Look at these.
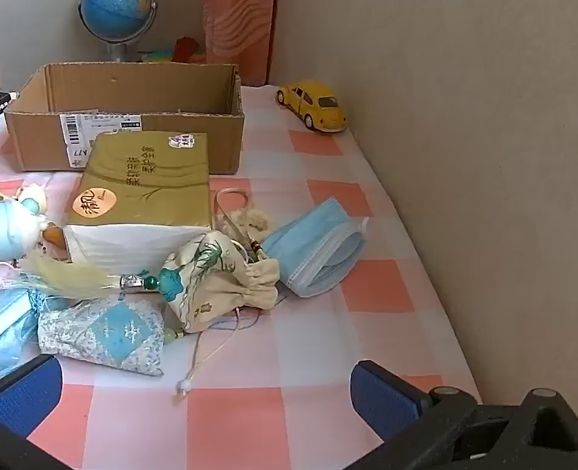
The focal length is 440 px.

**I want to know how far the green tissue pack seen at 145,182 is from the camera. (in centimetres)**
Roughly 29.8 cm from the viewpoint.

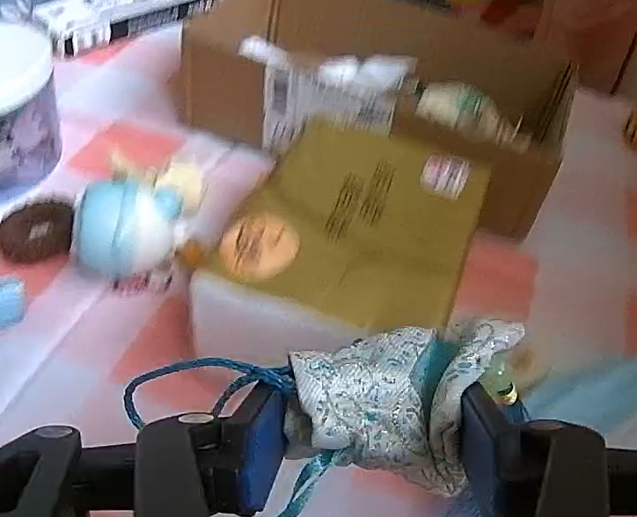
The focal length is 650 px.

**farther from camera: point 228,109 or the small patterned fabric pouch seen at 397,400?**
Point 228,109 is more distant.

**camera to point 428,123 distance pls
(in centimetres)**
Depth: 33.4 cm.

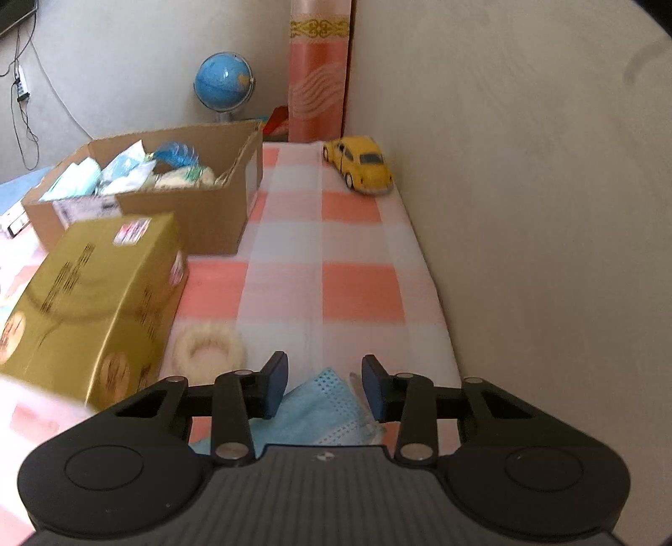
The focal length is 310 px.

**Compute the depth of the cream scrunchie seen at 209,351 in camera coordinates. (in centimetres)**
Roughly 17.1 cm from the viewpoint.

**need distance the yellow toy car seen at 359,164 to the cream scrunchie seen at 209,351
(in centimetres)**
~23.5 cm

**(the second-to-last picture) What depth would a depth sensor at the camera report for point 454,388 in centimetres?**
About 13.0 cm.

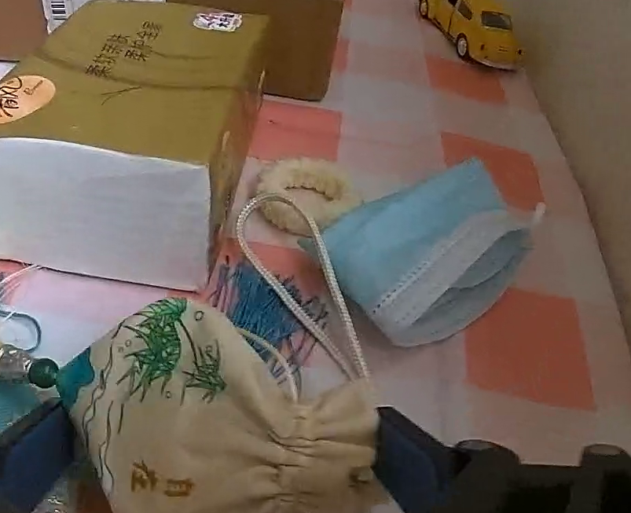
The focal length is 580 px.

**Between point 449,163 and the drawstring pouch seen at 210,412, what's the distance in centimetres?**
21.5 cm or so.

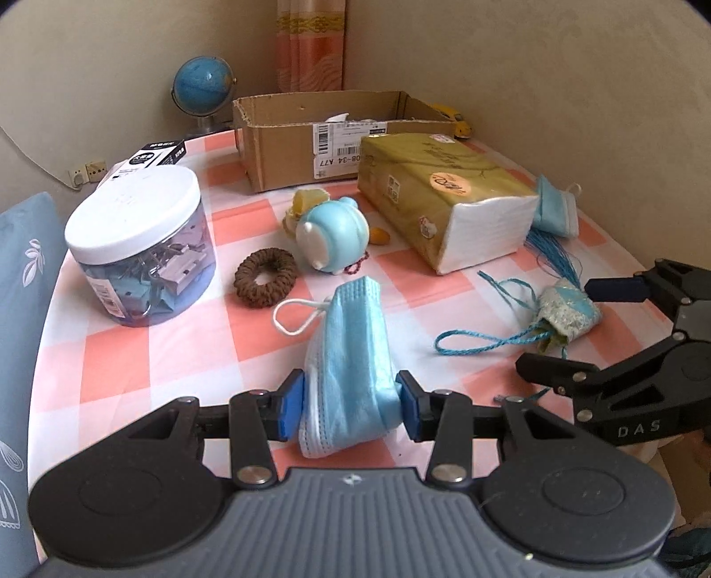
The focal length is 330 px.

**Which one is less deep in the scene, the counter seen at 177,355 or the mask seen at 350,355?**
The mask sits closer.

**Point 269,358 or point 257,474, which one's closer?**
Going with point 257,474.

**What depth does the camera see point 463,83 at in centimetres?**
Looks like 45.2 cm.

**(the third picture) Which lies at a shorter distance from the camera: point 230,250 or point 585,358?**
Point 585,358, by the look of it.

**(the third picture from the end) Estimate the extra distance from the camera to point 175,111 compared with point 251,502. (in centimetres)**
The gap is 96.3 cm.

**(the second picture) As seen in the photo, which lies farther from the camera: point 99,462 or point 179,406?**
Point 179,406 is further away.

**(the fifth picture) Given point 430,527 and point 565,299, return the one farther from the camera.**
My answer is point 565,299.

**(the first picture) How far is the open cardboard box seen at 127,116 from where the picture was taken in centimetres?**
The camera is 37.1 cm from the open cardboard box seen at 127,116.

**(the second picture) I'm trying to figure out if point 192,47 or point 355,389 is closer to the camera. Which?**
Point 355,389 is nearer the lens.

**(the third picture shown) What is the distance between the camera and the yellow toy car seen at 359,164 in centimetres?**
The camera is 30.4 cm from the yellow toy car seen at 359,164.

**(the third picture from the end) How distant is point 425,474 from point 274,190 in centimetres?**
30.4 cm

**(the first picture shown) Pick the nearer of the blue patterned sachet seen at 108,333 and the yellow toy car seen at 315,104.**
The blue patterned sachet is nearer.

